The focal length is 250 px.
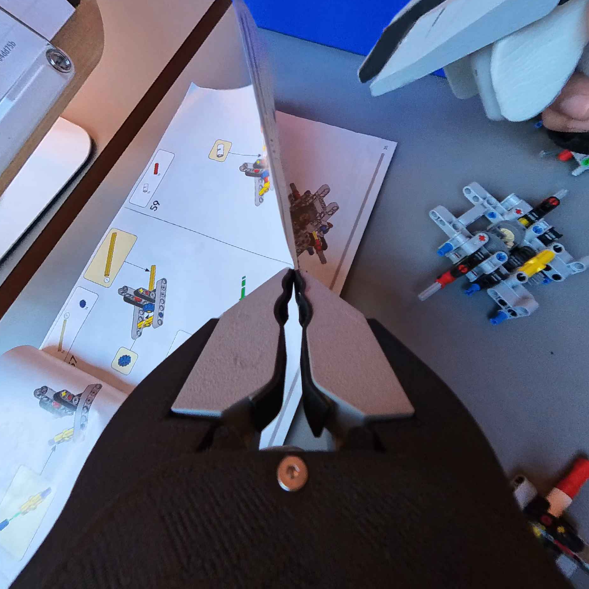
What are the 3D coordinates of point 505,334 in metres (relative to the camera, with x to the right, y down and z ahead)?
(0.142, 0.027, 0.172)

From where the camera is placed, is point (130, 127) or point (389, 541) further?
point (130, 127)

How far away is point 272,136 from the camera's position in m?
0.163

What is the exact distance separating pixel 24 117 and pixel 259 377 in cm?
21.7

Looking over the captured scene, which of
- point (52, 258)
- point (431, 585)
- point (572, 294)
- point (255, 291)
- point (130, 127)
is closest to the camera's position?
point (431, 585)

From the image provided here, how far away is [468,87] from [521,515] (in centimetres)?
19.8

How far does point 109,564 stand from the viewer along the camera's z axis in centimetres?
3.9

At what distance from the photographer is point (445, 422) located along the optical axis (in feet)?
0.204

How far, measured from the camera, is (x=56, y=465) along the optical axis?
152mm

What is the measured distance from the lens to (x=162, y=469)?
5.0 cm

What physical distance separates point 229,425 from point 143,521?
2.3 cm

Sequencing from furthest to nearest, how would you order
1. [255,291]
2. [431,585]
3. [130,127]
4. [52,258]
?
1. [130,127]
2. [52,258]
3. [255,291]
4. [431,585]

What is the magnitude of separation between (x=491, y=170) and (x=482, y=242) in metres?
0.085

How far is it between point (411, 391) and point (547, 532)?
144mm

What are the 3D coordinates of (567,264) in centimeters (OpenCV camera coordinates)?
(17.5, -1.9, 16.5)

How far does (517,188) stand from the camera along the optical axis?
7.76 inches

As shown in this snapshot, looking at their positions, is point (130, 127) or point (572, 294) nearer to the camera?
point (572, 294)

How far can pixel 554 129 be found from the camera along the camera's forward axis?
0.524 feet

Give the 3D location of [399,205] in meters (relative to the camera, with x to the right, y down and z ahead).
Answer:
(0.082, -0.070, 0.201)

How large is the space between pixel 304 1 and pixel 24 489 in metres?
0.410

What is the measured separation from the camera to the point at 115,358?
0.183 metres

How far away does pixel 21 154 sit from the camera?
162mm

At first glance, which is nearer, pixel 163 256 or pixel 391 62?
pixel 391 62
